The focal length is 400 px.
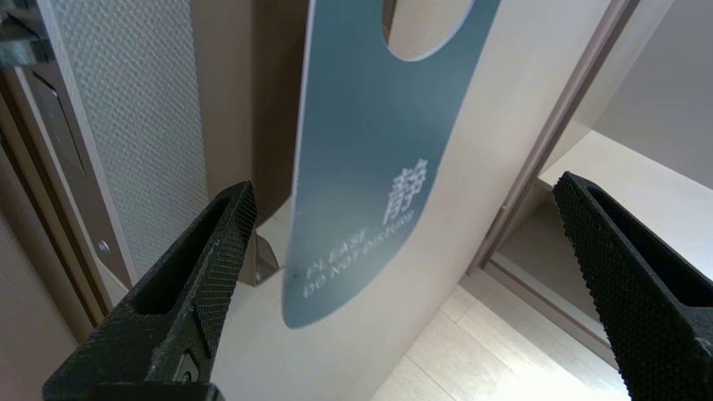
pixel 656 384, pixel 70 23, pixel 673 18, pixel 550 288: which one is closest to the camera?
pixel 656 384

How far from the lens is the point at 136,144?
0.125 m

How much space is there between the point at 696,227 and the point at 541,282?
35.8cm

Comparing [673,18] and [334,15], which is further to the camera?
[673,18]

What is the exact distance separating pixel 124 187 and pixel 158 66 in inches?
1.62

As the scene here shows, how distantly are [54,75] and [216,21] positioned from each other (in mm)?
43

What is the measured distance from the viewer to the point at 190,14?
0.373 ft

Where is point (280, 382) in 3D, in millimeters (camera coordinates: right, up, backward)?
(-70, -168, -367)

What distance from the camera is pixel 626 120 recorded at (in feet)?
3.189

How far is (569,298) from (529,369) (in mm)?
211

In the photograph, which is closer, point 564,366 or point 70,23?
point 70,23

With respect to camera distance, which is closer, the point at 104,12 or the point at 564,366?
the point at 104,12

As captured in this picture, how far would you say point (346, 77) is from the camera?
0.102 meters

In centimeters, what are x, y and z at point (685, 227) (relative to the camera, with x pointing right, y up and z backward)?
(73.5, -6.0, -85.3)

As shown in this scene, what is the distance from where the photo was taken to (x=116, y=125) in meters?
0.117

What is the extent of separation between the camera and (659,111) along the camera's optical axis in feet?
3.010

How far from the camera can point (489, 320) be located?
1.020 metres

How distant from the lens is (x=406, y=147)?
0.152 metres

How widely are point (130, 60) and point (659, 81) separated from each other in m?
1.120

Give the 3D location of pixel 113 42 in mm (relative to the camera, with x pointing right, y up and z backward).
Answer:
(-62, 41, -105)

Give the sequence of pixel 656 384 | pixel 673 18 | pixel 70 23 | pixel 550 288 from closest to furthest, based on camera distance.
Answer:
1. pixel 656 384
2. pixel 70 23
3. pixel 673 18
4. pixel 550 288

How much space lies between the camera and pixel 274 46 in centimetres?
12.8

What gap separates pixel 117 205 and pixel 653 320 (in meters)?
0.148
